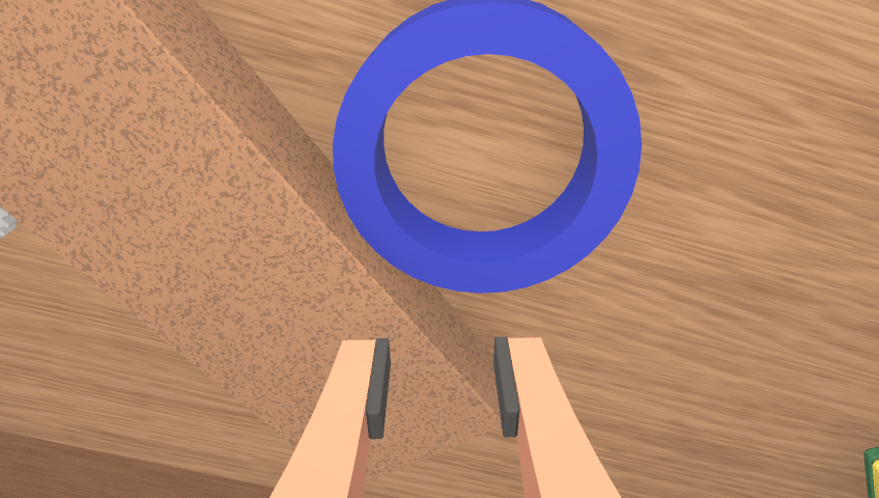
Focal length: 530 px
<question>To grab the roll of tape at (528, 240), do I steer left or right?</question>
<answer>The lateral correction needed for the roll of tape at (528, 240) is to the right.</answer>
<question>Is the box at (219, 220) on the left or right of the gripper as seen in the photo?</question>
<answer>To bring the tool in line with the box at (219, 220), nudge it left.</answer>
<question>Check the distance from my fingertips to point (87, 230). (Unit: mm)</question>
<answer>Straight-line range from the fingertips to point (87, 230): 151 mm.</answer>
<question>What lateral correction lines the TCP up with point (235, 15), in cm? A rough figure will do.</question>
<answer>The side offset from the fingertips to point (235, 15) works out to 7 cm left.</answer>
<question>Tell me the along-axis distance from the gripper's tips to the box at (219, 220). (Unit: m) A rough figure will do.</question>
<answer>Counting only the direction the gripper points, the box at (219, 220) is ahead of the jaw tips by 0.08 m.</answer>
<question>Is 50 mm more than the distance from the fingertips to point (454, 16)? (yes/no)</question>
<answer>no</answer>
